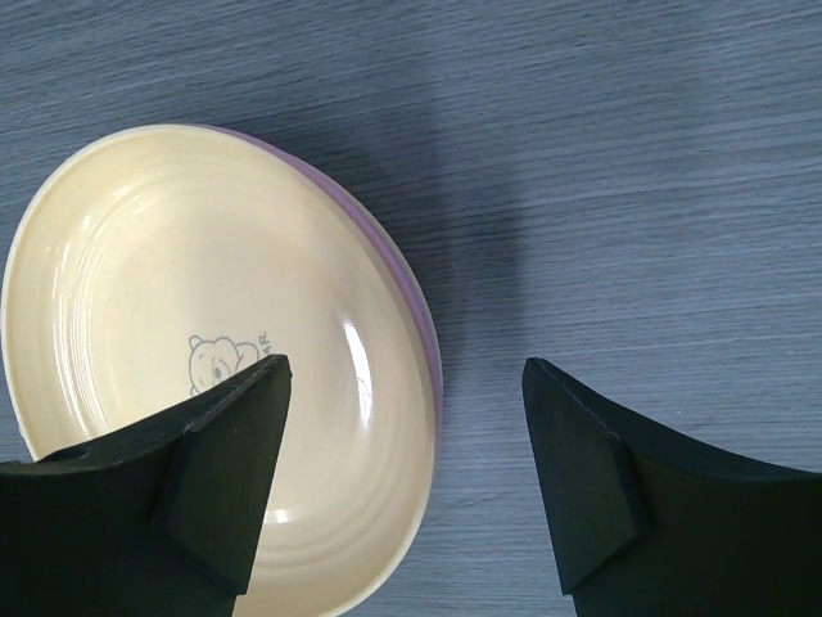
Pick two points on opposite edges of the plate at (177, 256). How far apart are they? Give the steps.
Physical span ≈ 18.8 cm
Edges: (29, 205), (421, 512)
Apparent span = sqrt((421 - 29)^2 + (512 - 205)^2) = 498 px
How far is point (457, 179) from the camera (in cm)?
20.7
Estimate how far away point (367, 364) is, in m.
0.199
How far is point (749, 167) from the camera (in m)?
0.186
